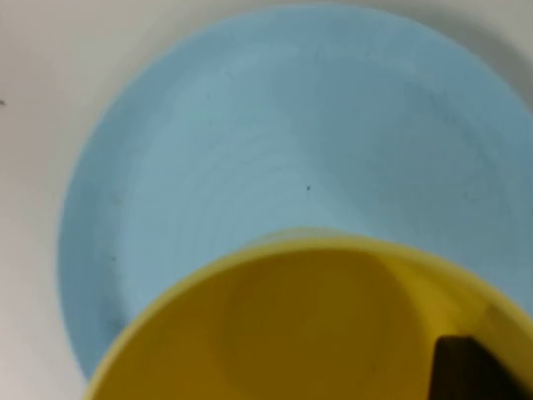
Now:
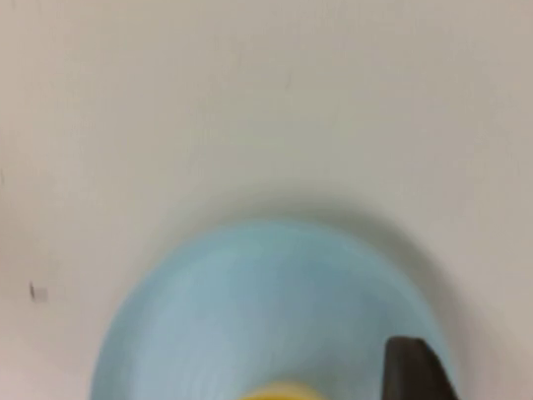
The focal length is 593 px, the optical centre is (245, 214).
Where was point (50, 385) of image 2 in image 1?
[3, 245]
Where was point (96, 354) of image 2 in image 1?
[60, 204]
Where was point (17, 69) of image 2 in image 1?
out of view
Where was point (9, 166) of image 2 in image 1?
out of view
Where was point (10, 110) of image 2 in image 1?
out of view
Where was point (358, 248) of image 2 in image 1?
[414, 57]
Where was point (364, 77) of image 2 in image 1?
out of view
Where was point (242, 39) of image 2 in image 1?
out of view
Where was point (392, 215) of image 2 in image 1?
[464, 12]
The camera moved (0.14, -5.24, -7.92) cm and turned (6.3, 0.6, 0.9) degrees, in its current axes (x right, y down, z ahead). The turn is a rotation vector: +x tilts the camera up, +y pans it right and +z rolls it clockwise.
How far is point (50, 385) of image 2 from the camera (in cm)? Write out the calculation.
Same point in image 1: (3, 245)
Lens distortion: small
Without the rotation = (3, 245) rotated by (-6.3, -0.6, -0.9) degrees = (-6, 315)
Parallax in y = 315 - 385 = -70 px
Pixels from centre = 315 - 214 = 101 px
Depth = (focal length * move down - pixels from centre * move ahead) / parallax = (593 * (-5.24) - 101 * (-7.92)) / (-70) = (-3107.32 - (-799.92)) / (-70) = -2307.4 / (-70) = 33.0 cm
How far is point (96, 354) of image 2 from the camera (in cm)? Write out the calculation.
Same point in image 1: (60, 204)
Lens distortion: small
Without the rotation = (60, 204) rotated by (-6.3, -0.6, -0.9) degrees = (53, 272)
Parallax in y = 272 - 354 = -82 px
Pixels from centre = 272 - 214 = 58 px
Depth = (focal length * move down - pixels from centre * move ahead) / parallax = (593 * (-5.24) - 58 * (-7.92)) / (-82) = (-3107.32 - (-459.36)) / (-82) = -2647.96 / (-82) = 32.3 cm
